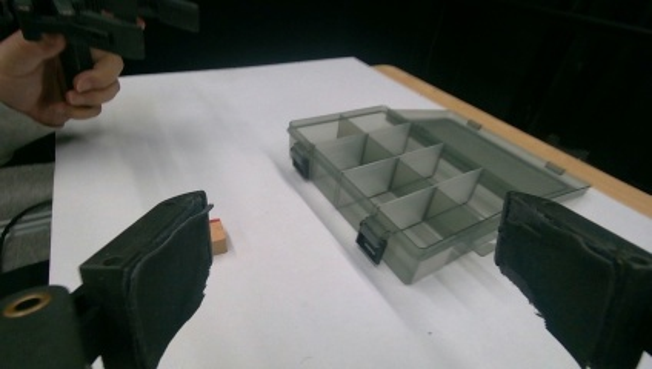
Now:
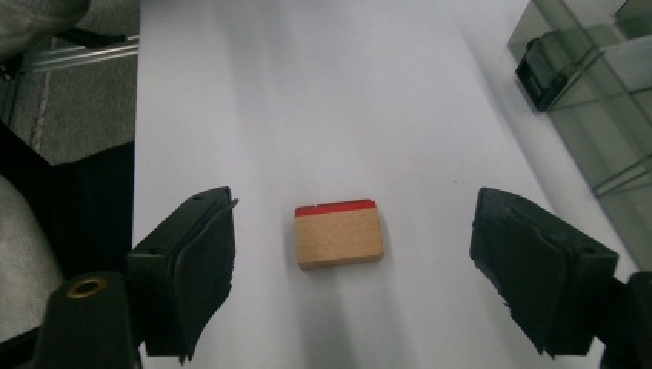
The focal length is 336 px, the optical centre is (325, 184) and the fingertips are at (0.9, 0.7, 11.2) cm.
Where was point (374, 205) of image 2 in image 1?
[220, 218]
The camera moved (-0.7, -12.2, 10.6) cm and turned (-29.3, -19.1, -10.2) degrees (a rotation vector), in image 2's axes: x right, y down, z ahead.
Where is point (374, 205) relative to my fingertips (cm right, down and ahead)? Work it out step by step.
Same point in image 1: (220, 218)
Lens distortion: small
With the camera's turn undone = (220, 218) rotated by (29.3, 19.1, 10.2) degrees = (345, 29)
Parallax in y = 29 − 205 = -176 px
Pixels from centre = 29 − 184 = -155 px
Depth = (focal length × move down − pixels from centre × move ahead) ÷ parallax = (336 × (-12.2) − (-155) × 10.6) ÷ (-176) = (-4099.2 − (-1643)) ÷ (-176) = -2456.2 ÷ (-176) = 14.0 cm
Right of the camera = (x − centre x) × depth ÷ focal length = (374 − 325) × 14.0 ÷ 336 = 2.0 cm
Down from the camera = (y − centre y) × depth ÷ focal length = (205 − 184) × 14.0 ÷ 336 = 0.9 cm
From the fingertips = (right, down, depth) − fingertips = (2.0, 0.9, 14.0) − (0.9, 0.7, 11.2) = (1.1, 0.2, 2.8) cm
Between the fingers? no
